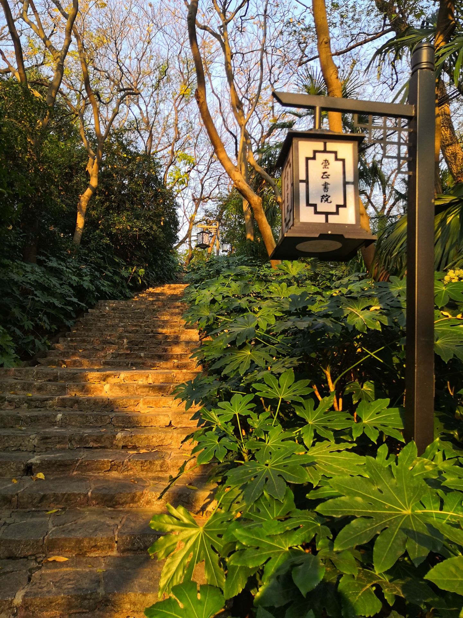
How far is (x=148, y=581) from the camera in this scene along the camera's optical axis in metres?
2.16

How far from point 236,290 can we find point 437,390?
1252 mm

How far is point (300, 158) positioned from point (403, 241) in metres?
2.27

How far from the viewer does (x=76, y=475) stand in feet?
10.5

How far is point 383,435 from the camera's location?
6.18 feet

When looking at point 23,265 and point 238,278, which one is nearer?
point 238,278

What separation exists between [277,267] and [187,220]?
1947 centimetres

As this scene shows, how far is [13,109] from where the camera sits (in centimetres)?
718

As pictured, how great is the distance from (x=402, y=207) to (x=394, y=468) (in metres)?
16.6

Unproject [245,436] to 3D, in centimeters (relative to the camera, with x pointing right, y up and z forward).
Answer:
(7, -64, 202)

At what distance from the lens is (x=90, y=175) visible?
1069 centimetres

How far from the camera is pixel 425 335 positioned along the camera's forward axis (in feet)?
4.93

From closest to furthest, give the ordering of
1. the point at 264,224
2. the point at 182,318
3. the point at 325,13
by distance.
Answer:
the point at 182,318
the point at 325,13
the point at 264,224

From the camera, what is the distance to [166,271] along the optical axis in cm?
1409

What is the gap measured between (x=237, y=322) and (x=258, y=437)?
0.69 m

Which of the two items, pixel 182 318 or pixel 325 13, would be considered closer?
pixel 182 318

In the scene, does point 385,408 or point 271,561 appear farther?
point 385,408

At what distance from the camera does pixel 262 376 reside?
1781mm

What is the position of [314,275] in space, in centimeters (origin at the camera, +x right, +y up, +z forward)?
(98, 40, 474)

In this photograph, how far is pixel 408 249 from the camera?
1.63 meters

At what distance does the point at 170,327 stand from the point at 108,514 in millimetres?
4706

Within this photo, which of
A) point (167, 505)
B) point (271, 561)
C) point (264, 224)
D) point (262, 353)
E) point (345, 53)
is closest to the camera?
point (271, 561)

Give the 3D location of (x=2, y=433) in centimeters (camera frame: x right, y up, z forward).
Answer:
(-208, -112, 363)
